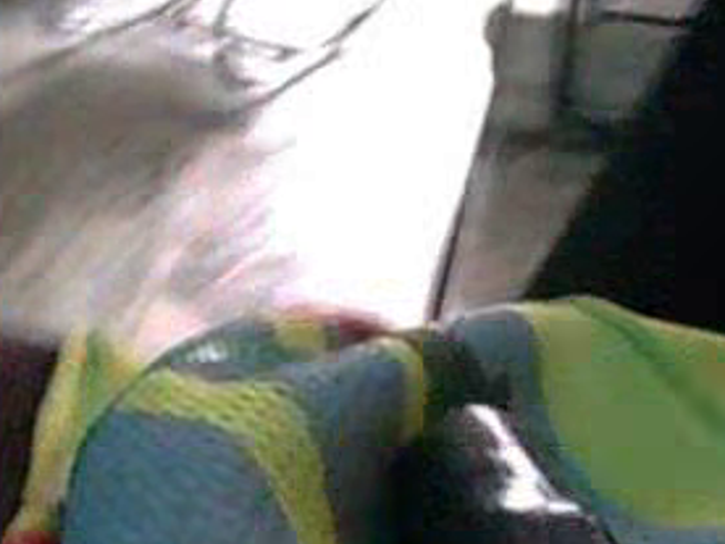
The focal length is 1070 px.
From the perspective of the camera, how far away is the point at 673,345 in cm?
13.2

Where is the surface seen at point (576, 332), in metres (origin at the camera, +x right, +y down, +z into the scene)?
(0.025, 0.007, 0.128)

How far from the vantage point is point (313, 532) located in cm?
6.7

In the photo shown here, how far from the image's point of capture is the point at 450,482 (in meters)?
0.077

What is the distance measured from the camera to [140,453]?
0.067 m

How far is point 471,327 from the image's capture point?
0.118 m

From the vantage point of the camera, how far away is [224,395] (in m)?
0.072

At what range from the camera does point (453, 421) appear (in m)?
0.090

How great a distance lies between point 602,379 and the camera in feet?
0.410

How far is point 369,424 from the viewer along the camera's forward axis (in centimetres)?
8.0

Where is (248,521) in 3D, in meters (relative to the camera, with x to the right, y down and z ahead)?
(-0.007, 0.015, 0.064)
